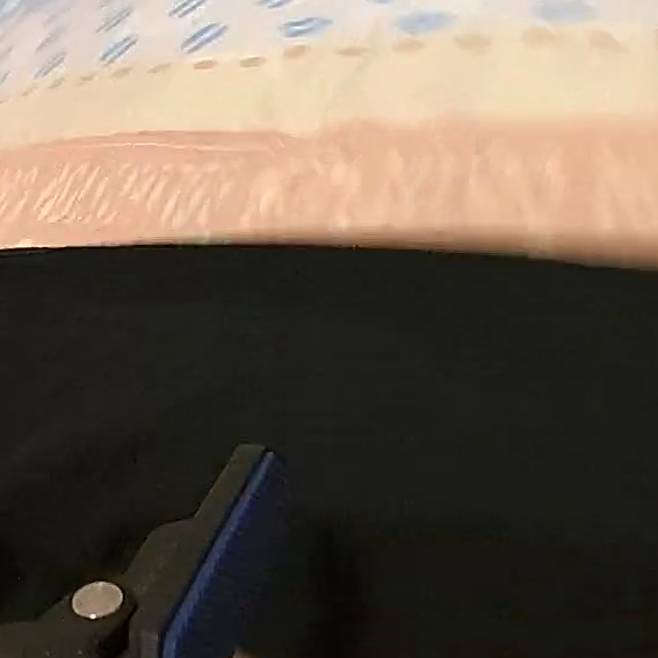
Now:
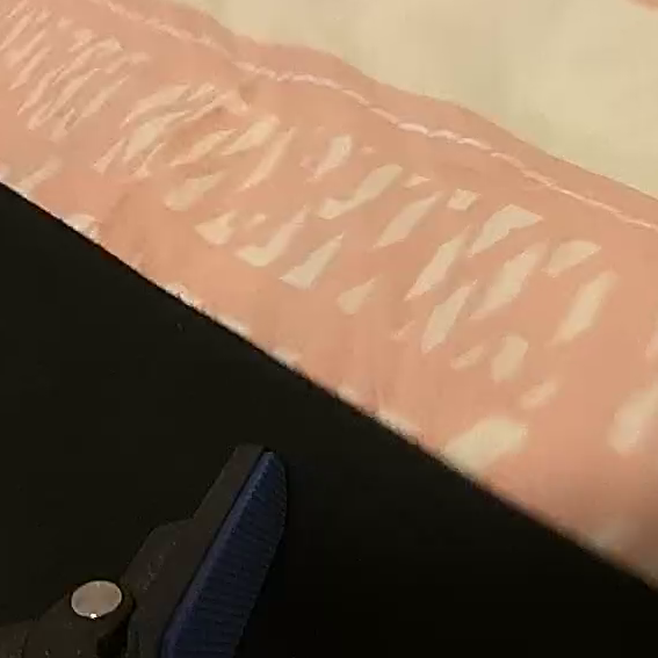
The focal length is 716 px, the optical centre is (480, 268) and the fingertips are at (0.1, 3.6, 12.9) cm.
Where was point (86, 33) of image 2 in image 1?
[188, 165]
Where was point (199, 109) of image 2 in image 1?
[294, 174]
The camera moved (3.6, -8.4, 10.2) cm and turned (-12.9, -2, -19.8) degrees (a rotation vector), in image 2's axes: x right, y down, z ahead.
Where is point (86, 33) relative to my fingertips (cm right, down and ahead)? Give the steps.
In image 1: (188, 165)
Lens distortion: too large to triangulate
Estimated depth ≈ 19.5 cm
Right of the camera ≈ -12.6 cm
Down from the camera ≈ -7.6 cm
From the fingertips = (right, down, depth) - fingertips = (-12.6, -7.6, 19.5) - (0.1, 3.6, 12.9) = (-12.7, -11.2, 6.6) cm
Would the fingertips close on that exact spot? no
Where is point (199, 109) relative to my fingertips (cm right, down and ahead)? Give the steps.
In image 1: (294, 174)
Lens distortion: too large to triangulate
Estimated depth ≈ 17.5 cm
Right of the camera ≈ -7.4 cm
Down from the camera ≈ -4.2 cm
From the fingertips = (right, down, depth) - fingertips = (-7.4, -4.2, 17.5) - (0.1, 3.6, 12.9) = (-7.5, -7.8, 4.6) cm
Would the fingertips close on that exact spot? no
